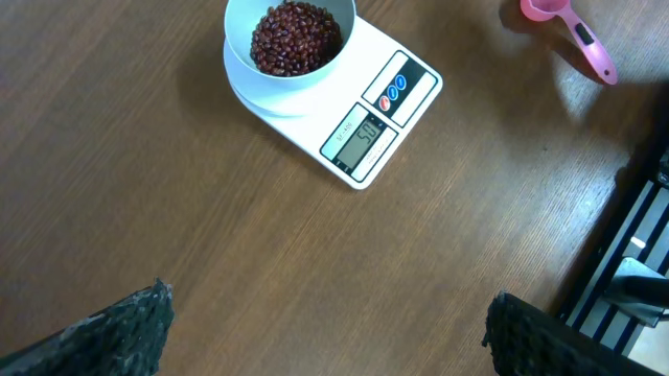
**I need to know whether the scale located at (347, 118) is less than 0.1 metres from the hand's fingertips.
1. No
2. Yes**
1.

